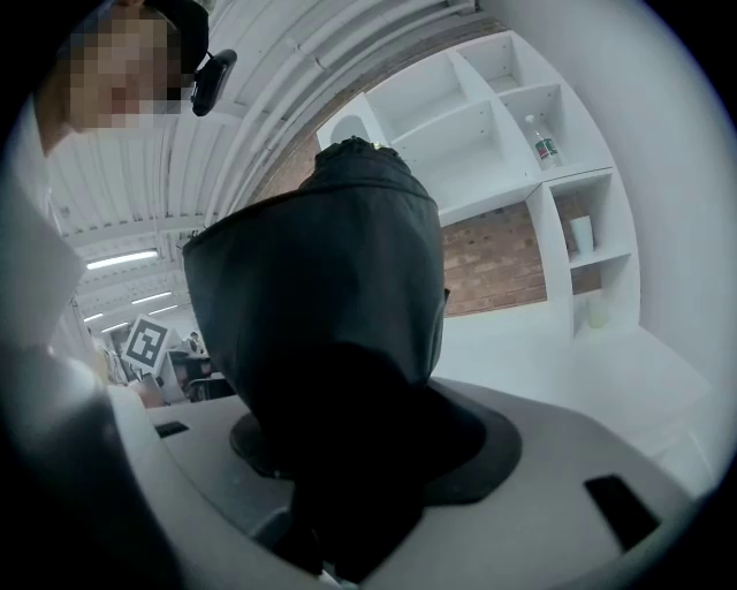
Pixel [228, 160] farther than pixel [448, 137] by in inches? 21.7 in
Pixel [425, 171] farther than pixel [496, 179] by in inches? 5.6 in
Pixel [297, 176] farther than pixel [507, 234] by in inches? 23.5 in
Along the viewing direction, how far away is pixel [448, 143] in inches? 22.3 in
